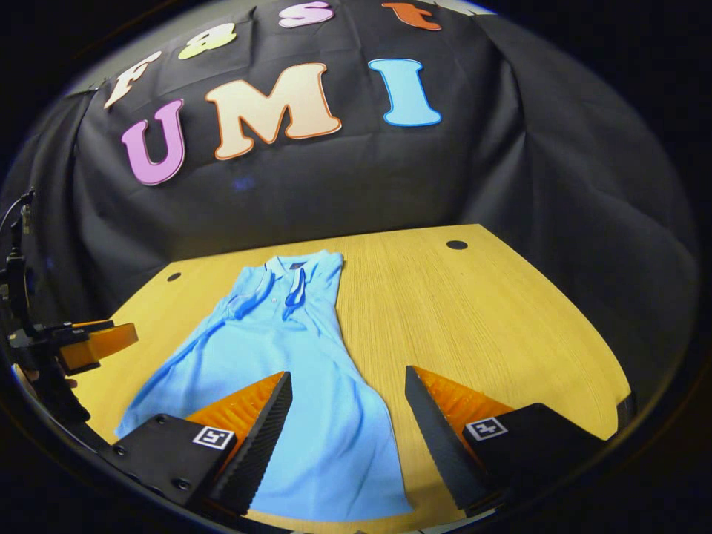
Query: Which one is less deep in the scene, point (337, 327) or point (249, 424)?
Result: Point (249, 424).
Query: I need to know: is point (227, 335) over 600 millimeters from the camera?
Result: No.
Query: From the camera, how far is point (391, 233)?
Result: 684 millimeters.
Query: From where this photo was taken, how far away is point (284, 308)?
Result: 385 millimeters.
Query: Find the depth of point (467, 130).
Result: 544 millimeters.
